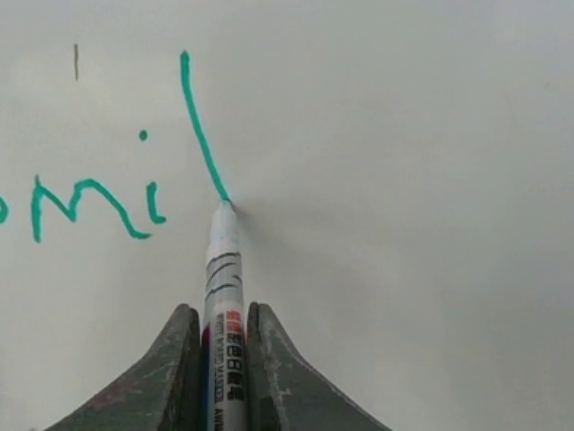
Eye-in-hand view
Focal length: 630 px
Operator: If I drew a straight line from pixel (184, 278) to pixel (419, 393), how long would it be (mm)? A rough figure will do. Reply in plain English.
Robot: Estimated: 92 millimetres.
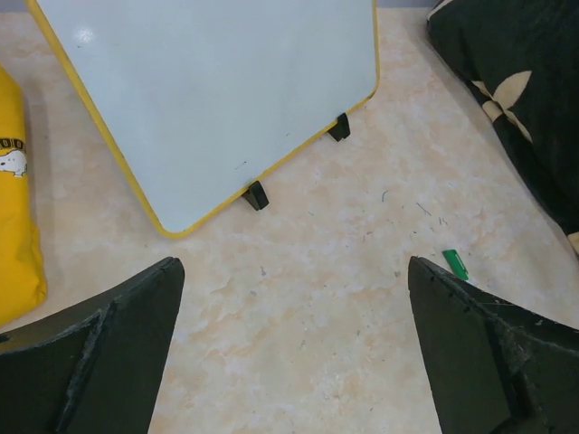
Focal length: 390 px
Operator: If I drew a straight line from pixel (533, 36) to pixel (16, 263), how long would it be (mm)? A rough figure will do. Reply in plain English.
Robot: Estimated: 639 millimetres.
